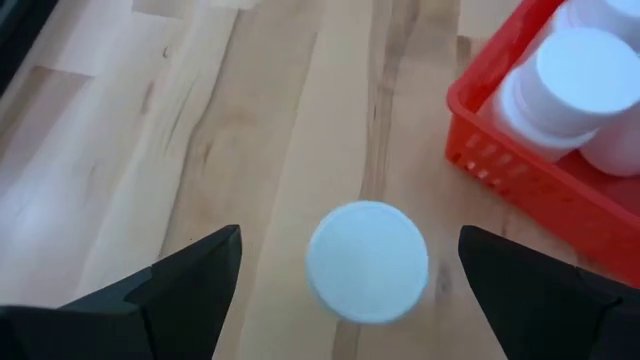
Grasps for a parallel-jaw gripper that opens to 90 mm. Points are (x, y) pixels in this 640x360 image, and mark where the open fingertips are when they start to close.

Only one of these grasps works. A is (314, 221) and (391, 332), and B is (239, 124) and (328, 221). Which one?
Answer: A

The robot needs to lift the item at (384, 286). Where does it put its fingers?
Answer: [[309, 211], [416, 329]]

